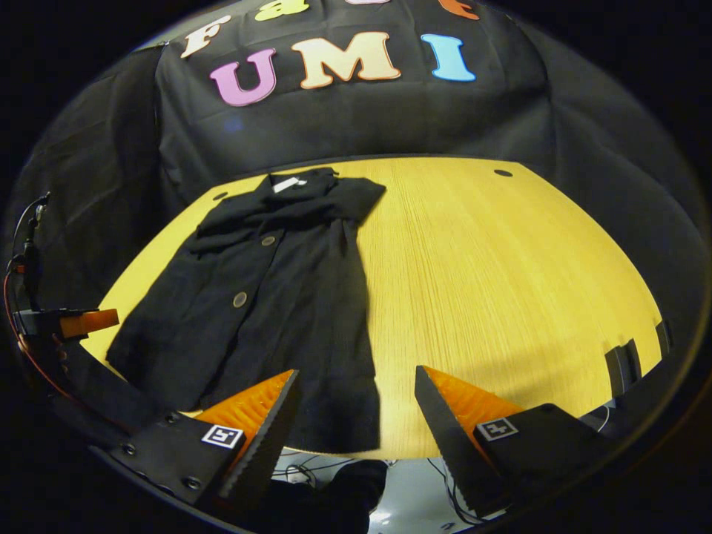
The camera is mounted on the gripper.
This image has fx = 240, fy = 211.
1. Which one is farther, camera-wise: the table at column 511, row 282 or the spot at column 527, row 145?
Probably the spot at column 527, row 145.
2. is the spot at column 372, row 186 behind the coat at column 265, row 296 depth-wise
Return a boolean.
True
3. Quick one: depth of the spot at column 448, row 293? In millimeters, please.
It's 233 millimeters away.
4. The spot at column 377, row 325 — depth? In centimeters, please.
Close to 21.5 centimeters.
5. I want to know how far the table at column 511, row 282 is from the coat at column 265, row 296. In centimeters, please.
Just about 27.6 centimeters.
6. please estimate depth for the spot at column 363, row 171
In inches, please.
I'd say 22.1 inches.
